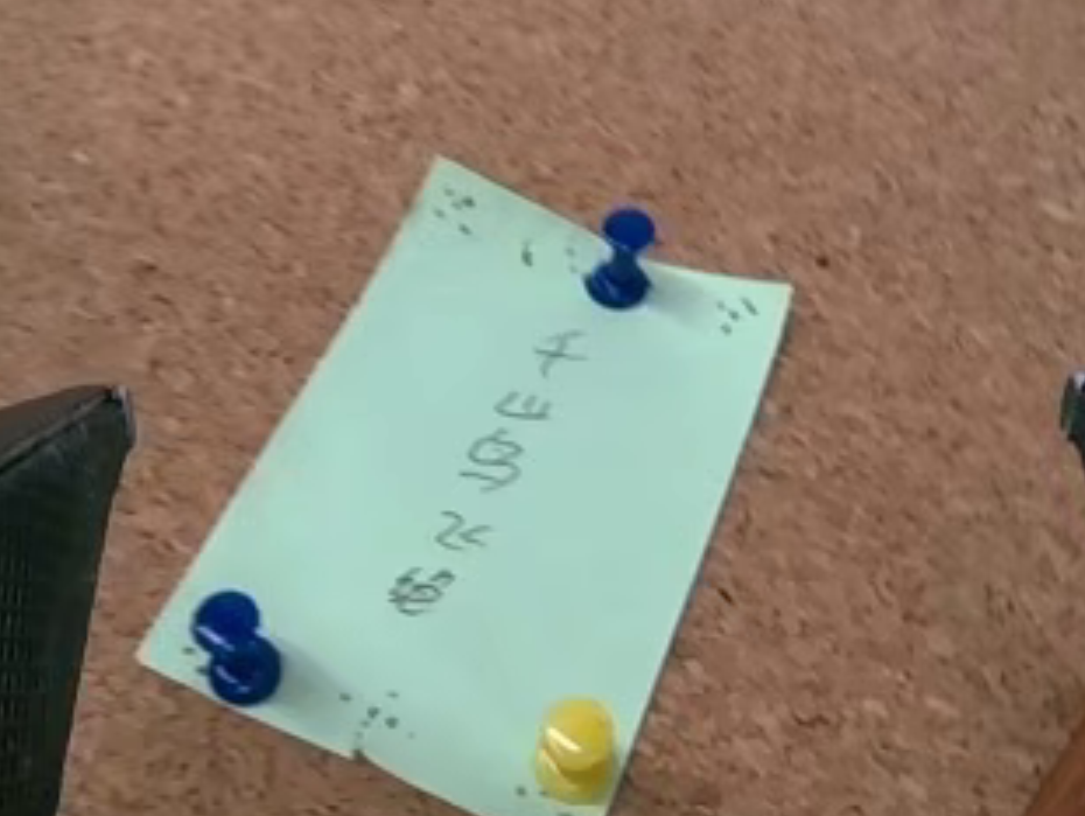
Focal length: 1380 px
width of the pale green note:
5 cm
depth of the pale green note:
16 cm
